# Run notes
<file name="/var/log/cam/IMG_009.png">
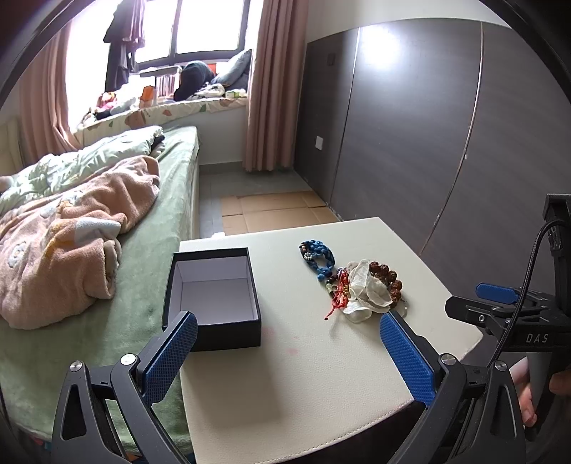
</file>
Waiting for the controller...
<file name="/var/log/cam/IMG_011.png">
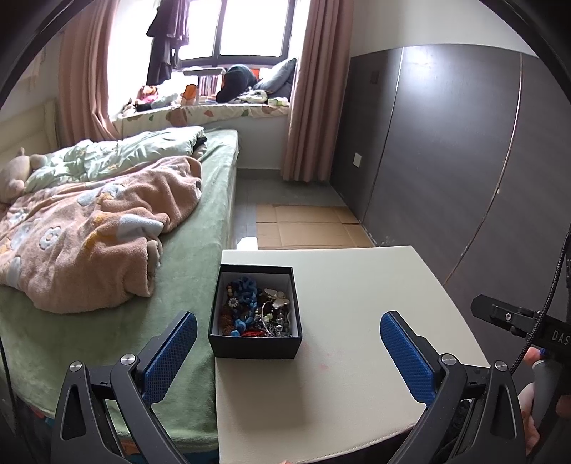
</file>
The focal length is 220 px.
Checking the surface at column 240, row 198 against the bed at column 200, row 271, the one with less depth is the bed at column 200, row 271.
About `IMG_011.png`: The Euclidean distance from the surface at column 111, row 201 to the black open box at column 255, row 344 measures 42.7cm.
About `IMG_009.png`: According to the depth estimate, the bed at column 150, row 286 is 28.9cm from the camera.
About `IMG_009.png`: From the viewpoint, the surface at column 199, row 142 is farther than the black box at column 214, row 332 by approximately 129.6cm.
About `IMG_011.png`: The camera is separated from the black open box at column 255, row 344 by 22.5cm.
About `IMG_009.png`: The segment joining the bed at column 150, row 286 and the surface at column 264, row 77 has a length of 156.0cm.
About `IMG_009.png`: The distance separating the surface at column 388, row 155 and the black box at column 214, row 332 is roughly 95.4cm.
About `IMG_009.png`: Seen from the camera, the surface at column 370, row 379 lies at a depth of 21.5cm.
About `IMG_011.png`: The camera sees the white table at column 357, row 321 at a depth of 31.7cm.
